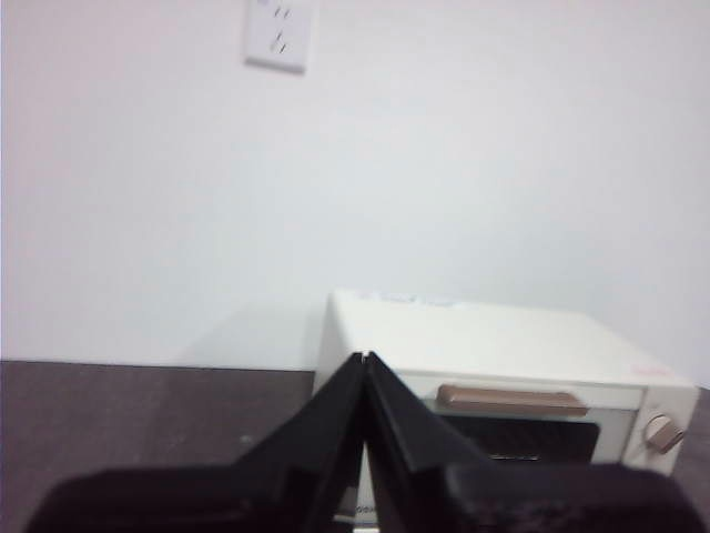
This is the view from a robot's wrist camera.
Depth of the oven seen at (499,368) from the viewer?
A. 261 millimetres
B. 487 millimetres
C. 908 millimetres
B. 487 millimetres
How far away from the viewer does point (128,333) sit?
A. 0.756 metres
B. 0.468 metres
A. 0.756 metres
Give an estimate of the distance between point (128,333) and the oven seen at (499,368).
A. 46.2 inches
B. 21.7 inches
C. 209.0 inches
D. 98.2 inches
B. 21.7 inches
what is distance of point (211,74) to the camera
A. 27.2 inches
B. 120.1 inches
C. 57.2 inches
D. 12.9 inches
A. 27.2 inches
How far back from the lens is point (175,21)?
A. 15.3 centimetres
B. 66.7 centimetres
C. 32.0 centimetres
B. 66.7 centimetres
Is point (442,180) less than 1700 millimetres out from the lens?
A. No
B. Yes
B. Yes
